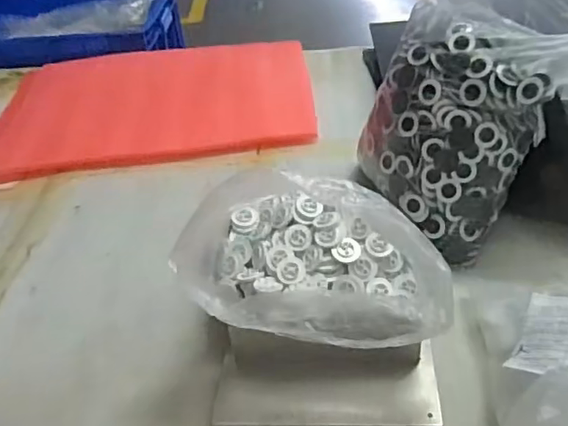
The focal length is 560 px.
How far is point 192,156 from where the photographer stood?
0.866 meters

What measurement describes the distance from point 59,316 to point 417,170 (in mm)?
424

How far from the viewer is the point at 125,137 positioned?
3.018 ft

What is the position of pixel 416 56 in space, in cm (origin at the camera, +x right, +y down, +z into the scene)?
(14.4, -16.9, 59.9)

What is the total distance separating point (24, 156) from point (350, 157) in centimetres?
49.5

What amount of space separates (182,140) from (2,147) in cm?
27.1

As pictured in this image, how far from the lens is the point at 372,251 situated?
1.687ft

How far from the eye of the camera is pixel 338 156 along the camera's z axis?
0.799m

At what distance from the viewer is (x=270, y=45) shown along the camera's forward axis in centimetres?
112.5

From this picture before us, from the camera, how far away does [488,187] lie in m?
0.604

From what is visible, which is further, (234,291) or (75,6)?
(75,6)

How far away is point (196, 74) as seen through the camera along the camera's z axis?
1065mm

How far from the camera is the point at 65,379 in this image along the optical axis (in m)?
0.554

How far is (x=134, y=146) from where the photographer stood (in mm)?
903

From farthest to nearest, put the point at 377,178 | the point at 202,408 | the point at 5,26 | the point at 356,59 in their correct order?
1. the point at 5,26
2. the point at 356,59
3. the point at 377,178
4. the point at 202,408

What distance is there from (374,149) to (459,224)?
136 mm

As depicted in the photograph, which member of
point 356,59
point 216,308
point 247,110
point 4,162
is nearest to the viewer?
point 216,308

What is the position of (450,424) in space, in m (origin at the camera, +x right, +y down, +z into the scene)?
(0.142, 0.179, 0.467)

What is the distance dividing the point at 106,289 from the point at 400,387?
0.354 metres

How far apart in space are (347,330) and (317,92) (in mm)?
658

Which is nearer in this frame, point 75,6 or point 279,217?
point 279,217

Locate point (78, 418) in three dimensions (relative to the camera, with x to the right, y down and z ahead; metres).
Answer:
(-0.184, 0.185, 0.513)

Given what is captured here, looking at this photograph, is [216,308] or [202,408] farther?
[202,408]
